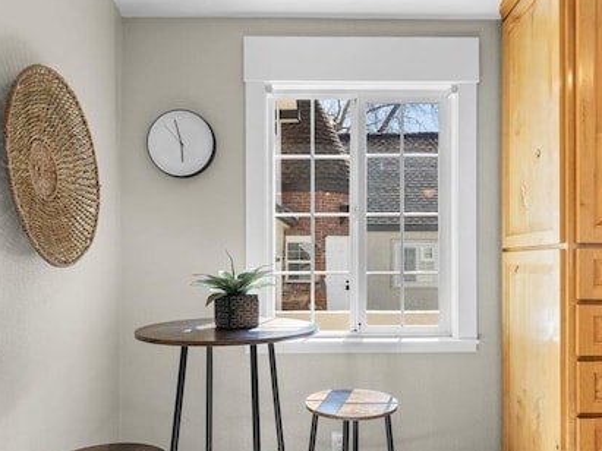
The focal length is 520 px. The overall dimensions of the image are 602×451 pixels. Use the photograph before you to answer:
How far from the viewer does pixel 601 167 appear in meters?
1.84

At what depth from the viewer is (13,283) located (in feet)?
5.49

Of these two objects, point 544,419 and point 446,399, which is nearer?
point 544,419

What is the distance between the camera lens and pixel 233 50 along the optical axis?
101 inches

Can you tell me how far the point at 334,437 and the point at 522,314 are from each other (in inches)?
40.4

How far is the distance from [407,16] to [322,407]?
6.02 ft

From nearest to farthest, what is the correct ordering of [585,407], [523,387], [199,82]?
[585,407]
[523,387]
[199,82]

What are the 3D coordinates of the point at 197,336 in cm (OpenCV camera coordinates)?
(-34, 36, 171)

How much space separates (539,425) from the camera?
2003 mm

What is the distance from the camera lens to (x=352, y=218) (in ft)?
8.60

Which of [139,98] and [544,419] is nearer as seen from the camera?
[544,419]

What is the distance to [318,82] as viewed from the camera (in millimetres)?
2562

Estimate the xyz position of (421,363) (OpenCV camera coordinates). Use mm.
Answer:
(576, 664, 2455)

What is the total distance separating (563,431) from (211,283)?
1.37 meters

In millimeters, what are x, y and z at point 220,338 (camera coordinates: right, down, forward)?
(-254, 361, 1654)

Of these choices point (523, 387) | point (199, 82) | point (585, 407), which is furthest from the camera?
point (199, 82)

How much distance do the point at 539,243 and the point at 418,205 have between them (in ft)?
2.33

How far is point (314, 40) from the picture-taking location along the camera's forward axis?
2533 mm

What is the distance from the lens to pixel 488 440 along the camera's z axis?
2418 millimetres

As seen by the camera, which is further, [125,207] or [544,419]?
[125,207]

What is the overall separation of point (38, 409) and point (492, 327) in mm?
1939

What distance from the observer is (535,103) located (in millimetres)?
2121

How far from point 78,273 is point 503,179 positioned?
6.27ft
